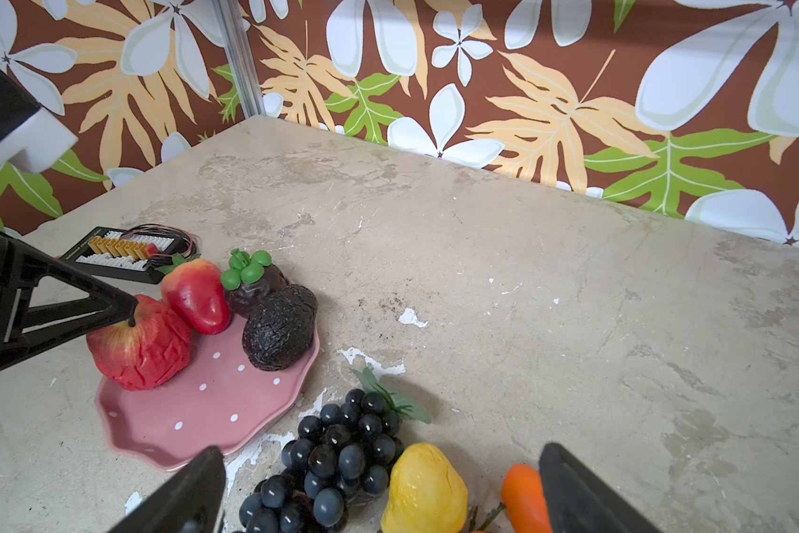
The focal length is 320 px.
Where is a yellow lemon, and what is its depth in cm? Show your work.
Position in the image: (425, 495)
Opposite edges: (389, 487), (467, 503)
Size in pixels = sqrt((467 - 389)^2 + (503 - 487)^2) = 80 px
True size: about 5.0 cm
Distance = focal length * true size / size in pixels = 320 * 5.0 / 80 = 20.0 cm
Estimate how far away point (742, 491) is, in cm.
23.4
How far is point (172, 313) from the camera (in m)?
0.288
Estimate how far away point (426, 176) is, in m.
0.535
